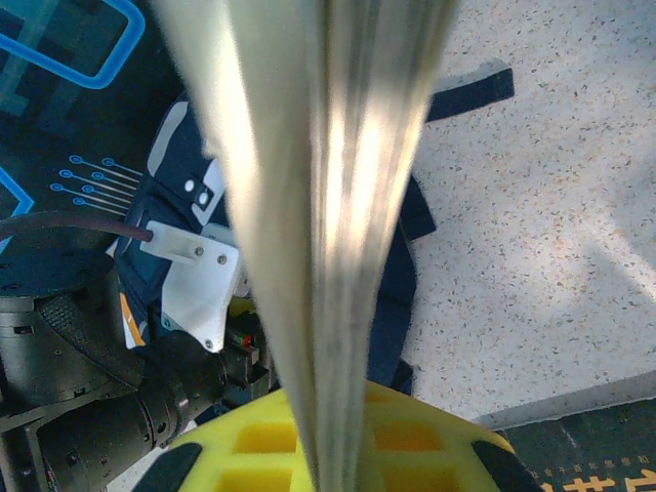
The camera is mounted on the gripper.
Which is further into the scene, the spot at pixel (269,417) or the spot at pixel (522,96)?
spot at pixel (522,96)
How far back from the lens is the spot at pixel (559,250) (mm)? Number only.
270
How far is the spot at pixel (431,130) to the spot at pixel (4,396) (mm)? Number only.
338
